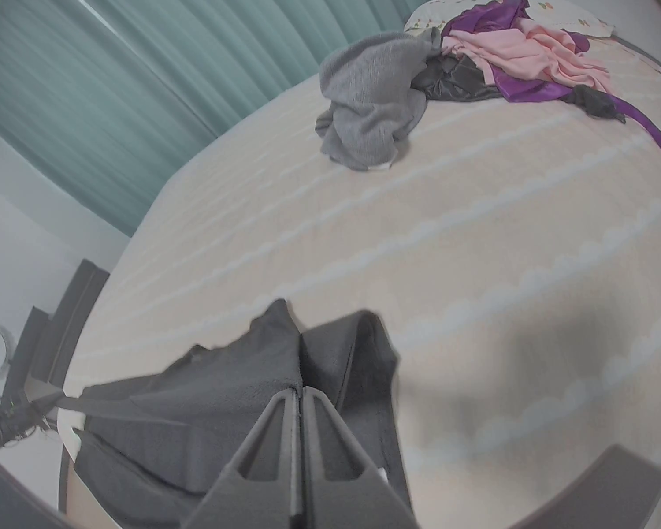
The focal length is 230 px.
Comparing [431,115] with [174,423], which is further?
[431,115]

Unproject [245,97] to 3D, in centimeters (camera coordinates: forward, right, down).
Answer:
(115.5, -48.4, -103.3)

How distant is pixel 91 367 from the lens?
1.170ft

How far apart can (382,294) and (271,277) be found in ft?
0.401

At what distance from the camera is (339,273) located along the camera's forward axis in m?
0.204

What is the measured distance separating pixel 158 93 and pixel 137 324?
5.145ft

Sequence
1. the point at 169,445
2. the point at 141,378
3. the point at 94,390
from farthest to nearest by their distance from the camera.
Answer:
1. the point at 94,390
2. the point at 141,378
3. the point at 169,445

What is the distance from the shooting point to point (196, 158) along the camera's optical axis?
1.019 metres

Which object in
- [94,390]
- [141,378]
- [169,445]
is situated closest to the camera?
[169,445]

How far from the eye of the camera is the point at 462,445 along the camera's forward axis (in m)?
0.100

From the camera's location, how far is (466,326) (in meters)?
0.137

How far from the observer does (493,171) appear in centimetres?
19.0

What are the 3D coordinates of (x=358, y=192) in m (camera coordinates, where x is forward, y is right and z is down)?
(0.254, 0.032, -0.081)

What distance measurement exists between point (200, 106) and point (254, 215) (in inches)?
55.83

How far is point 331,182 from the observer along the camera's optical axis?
29.0cm

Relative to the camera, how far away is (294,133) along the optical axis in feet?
1.521

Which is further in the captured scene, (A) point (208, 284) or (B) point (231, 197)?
(B) point (231, 197)

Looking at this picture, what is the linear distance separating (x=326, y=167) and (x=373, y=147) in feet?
0.326

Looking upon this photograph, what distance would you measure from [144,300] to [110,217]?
7.789ft

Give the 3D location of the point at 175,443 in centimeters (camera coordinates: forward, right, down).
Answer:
(14.5, -13.9, 16.9)

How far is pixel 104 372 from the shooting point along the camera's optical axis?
0.310 meters

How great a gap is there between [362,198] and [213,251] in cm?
24.3

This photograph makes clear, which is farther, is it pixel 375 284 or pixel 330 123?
pixel 330 123
